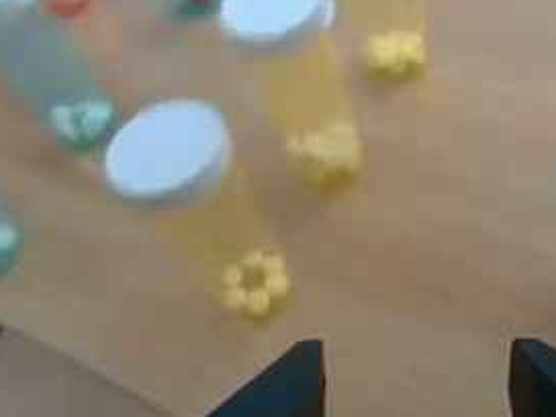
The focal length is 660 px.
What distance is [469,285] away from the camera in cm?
17.3

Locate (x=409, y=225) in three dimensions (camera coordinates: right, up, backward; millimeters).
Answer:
(39, -5, -192)

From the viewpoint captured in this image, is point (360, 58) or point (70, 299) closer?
point (70, 299)

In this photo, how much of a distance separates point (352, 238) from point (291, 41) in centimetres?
6.1

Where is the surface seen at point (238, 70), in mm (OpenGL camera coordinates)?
(-14, 52, -258)

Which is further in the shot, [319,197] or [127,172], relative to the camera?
[319,197]

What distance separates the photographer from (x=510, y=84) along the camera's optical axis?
0.696ft

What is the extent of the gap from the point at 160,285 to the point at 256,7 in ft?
0.283

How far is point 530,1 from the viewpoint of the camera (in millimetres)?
232

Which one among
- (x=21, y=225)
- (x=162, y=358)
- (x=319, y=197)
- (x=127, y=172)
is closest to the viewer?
(x=127, y=172)

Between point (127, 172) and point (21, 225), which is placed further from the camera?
point (21, 225)

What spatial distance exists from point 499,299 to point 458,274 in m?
0.014

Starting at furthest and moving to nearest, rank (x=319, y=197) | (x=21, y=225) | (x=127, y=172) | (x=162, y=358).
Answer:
(x=21, y=225)
(x=319, y=197)
(x=162, y=358)
(x=127, y=172)

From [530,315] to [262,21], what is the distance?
0.098 metres

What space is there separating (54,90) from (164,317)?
0.298 feet

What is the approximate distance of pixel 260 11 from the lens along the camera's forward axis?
0.165 meters

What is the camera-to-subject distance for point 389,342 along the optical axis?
169 mm

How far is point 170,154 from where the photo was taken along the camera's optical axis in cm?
14.4

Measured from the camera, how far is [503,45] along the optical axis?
0.223m

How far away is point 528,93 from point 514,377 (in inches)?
5.31

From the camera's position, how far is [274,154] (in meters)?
0.226

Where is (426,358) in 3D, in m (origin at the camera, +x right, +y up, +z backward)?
(0.038, -0.038, -0.163)

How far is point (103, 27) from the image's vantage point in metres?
0.299
